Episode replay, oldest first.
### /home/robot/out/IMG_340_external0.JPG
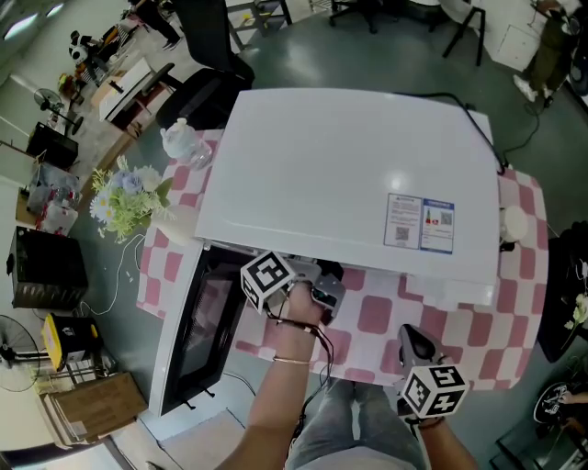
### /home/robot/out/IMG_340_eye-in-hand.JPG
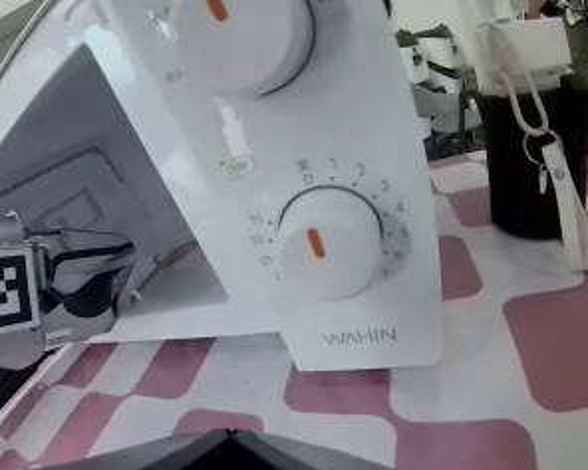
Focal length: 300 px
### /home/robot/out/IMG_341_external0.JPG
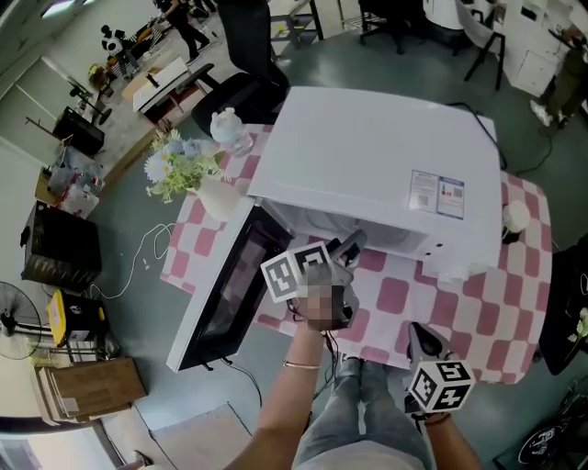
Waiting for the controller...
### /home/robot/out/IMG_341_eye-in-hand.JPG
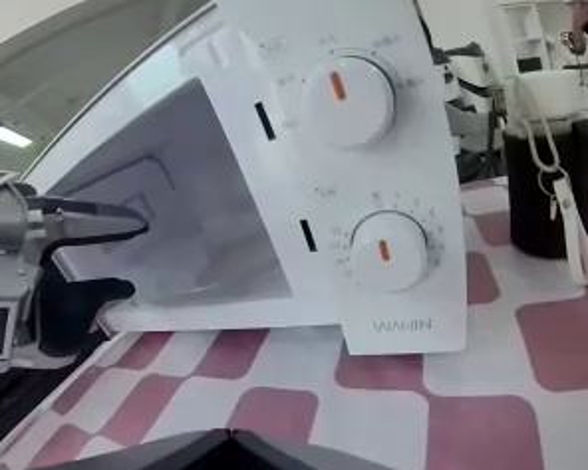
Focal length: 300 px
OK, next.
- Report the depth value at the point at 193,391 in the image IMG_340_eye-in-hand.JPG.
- Approx. 19.5 centimetres
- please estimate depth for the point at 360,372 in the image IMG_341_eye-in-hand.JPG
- Approx. 21.3 centimetres
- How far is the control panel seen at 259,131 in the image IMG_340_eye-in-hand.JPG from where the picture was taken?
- Approx. 10.3 centimetres
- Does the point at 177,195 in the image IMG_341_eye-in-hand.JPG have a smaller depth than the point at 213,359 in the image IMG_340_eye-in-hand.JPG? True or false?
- False
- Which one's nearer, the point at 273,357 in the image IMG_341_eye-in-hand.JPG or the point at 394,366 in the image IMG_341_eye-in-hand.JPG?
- The point at 394,366 in the image IMG_341_eye-in-hand.JPG
